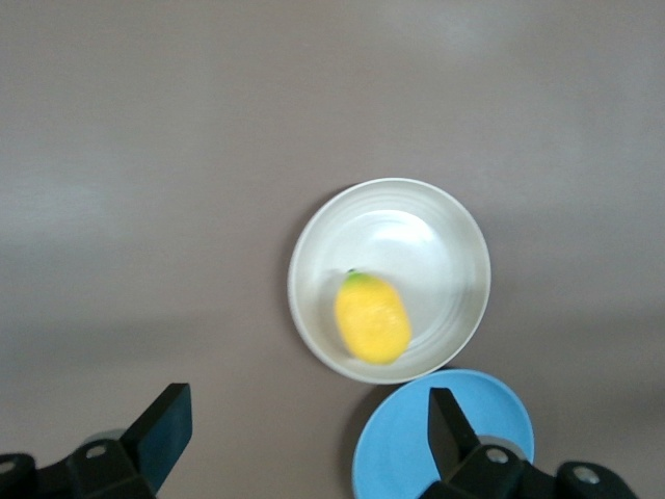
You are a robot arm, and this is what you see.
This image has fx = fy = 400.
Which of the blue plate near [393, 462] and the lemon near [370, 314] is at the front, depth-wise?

The lemon

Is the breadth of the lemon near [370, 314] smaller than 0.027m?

No

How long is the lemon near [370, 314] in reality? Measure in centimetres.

8.9cm

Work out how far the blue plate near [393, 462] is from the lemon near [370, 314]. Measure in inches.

7.3in

